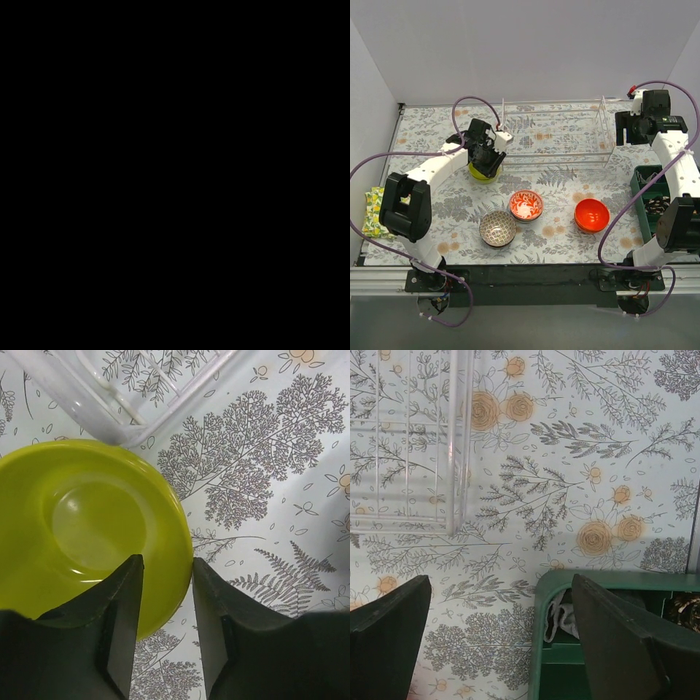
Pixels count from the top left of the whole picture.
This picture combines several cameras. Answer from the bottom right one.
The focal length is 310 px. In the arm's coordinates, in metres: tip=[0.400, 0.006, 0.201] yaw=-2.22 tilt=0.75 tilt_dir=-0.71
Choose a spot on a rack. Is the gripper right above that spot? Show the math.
Rack: pixel (353, 436)
Going straight down, the gripper lands at: (494, 537)
Gap right in the image ≈ -0.143 m
Gap up in the image ≈ 0.106 m
Image right, in the arm's axes = (cos(yaw), sin(yaw)) = (cos(-2.22), sin(-2.22)) = (-0.605, -0.797)
Image up, in the arm's axes = (-sin(yaw), cos(yaw)) = (0.797, -0.605)
Move = gap right · image right + gap up · image up = -0.143 · (-0.605, -0.797) + 0.106 · (0.797, -0.605) = (0.171, 0.050) m
New position = tip + move = (0.400, 0.006) + (0.171, 0.050) = (0.571, 0.056) m
Length of the move = √(0.171² + 0.050²) = 0.178 m
Lined up (within 0.02 m)? 0.178 ≥ 0.02, so no
